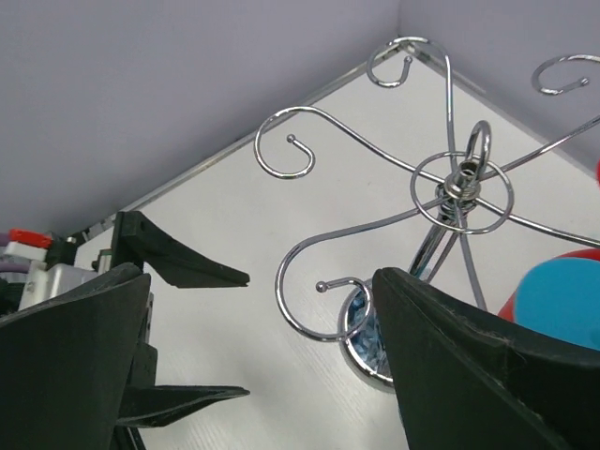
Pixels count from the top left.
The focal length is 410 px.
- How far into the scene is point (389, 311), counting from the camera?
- 14 centimetres
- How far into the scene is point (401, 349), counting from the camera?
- 12 centimetres
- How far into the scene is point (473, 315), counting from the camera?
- 10 centimetres
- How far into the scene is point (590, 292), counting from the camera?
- 19 centimetres
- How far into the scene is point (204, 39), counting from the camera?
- 57 centimetres
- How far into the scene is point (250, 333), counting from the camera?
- 53 centimetres
